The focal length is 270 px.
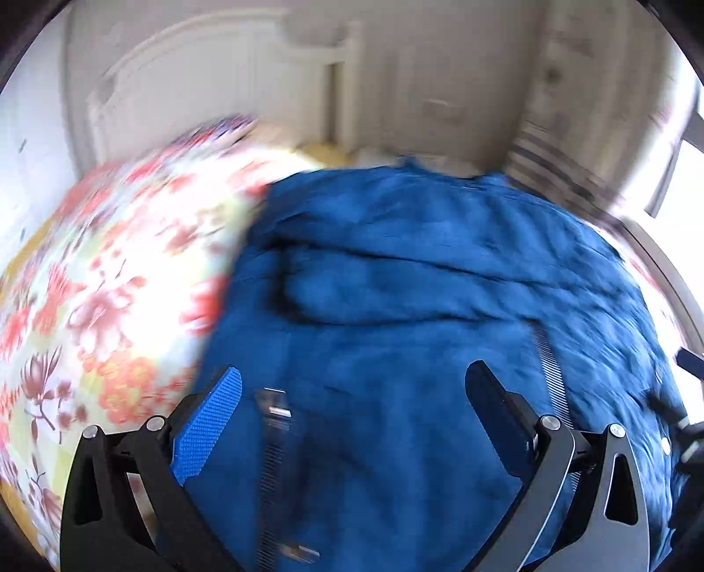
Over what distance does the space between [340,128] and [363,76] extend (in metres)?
0.24

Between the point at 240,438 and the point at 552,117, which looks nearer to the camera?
the point at 240,438

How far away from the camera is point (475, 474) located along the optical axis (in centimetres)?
10.9

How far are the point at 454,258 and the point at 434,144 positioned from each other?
99.3 cm

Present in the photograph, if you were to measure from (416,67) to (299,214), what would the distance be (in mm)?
983

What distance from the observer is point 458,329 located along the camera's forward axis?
0.599ft

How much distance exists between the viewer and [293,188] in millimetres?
278

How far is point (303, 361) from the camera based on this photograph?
0.535 ft

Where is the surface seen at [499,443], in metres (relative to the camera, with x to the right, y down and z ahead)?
(0.050, 0.052, 0.073)

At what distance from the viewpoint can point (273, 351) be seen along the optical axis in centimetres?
16.7

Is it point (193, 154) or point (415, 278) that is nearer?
point (415, 278)

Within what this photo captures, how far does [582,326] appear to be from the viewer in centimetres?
18.3

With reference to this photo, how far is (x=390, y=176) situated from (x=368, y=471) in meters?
0.28

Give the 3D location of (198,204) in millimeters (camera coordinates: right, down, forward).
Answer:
(-184, -103, 271)

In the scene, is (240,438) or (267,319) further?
(267,319)

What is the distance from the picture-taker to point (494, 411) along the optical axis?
8.0cm

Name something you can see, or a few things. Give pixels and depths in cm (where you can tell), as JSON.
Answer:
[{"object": "floral bedsheet", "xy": [110, 286]}, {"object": "large blue garment", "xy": [396, 308], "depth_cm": 17.9}, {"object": "white headboard", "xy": [198, 88], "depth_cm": 75.3}]

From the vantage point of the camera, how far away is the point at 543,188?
28.35 inches
